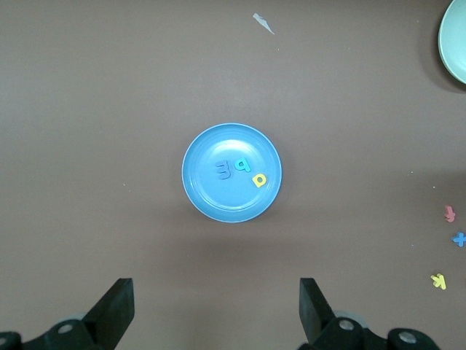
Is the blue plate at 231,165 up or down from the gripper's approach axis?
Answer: up
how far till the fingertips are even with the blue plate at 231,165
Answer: 0.410m
